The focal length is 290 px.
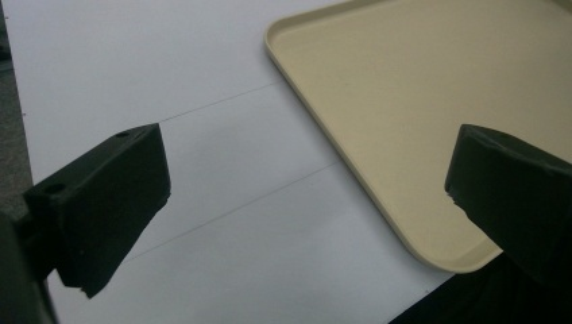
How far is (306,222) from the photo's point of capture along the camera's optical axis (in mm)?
202

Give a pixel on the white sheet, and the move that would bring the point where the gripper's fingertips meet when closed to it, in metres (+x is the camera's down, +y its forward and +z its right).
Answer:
[203, 135], offset (-0.016, 0.118, -0.069)

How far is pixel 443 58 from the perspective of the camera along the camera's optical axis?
29.5cm

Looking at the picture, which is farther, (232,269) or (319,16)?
(319,16)

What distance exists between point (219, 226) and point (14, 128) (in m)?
1.23

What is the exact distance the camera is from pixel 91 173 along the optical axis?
0.201ft

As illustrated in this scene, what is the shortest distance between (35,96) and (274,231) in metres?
0.21

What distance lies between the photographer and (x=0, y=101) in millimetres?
1073

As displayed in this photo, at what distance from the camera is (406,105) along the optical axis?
0.854 feet

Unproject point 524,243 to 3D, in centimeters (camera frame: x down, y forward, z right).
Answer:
(1.9, 6.8, 5.5)

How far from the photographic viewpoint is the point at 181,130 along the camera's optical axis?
0.23 metres

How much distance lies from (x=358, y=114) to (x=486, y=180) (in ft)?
0.59

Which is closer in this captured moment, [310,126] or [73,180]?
[73,180]

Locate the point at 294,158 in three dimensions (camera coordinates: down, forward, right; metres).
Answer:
(-0.003, 0.225, 0.007)

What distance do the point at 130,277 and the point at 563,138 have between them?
0.36 meters

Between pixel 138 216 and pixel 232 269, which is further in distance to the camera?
pixel 232 269

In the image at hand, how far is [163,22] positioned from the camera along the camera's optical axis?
283 mm

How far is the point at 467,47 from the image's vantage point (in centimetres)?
30.7
